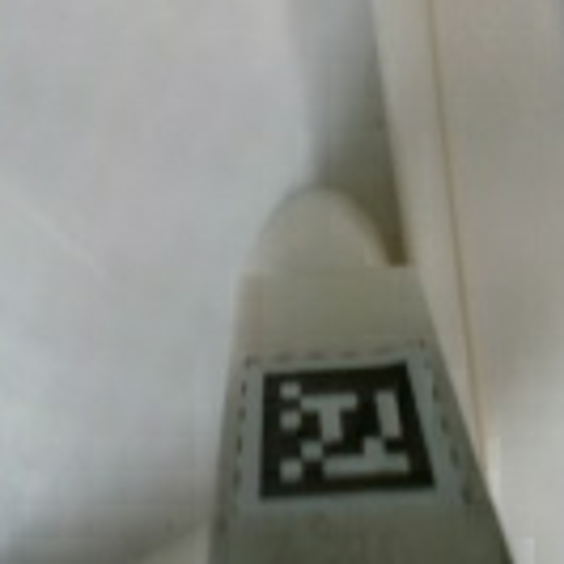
What's the depth of point (498, 468) in this frame, in millimetres?
Answer:
124 millimeters
depth from camera for point (53, 27)
In millimetres, please.
Answer:
132 millimeters
What is the true 3D distance from point (485, 252) to point (481, 358), in millimetres?
Answer:
11 millimeters
How far is point (175, 23) from me, looking through this camera, in millimetres?
Answer:
132 millimeters
Which of point (549, 23) or point (383, 137) is the shorter distance from the camera?
Answer:
Point (549, 23)
Range to point (481, 358), in millimetres?
Answer:
119 millimeters
what depth is point (485, 252) at
In millimetres, please.
Answer:
116 millimeters
